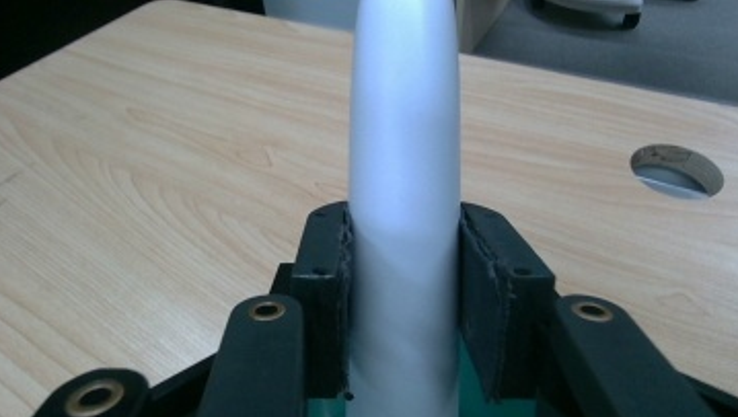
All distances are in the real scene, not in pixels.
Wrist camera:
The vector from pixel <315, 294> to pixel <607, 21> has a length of 184.2 cm.
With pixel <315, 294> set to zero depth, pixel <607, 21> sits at 149.5 cm.
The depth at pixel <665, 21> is 154.1 cm.
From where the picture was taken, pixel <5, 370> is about 21.1 cm away.
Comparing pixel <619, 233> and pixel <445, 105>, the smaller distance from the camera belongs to pixel <445, 105>.
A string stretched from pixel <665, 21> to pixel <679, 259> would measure 170.4 cm.
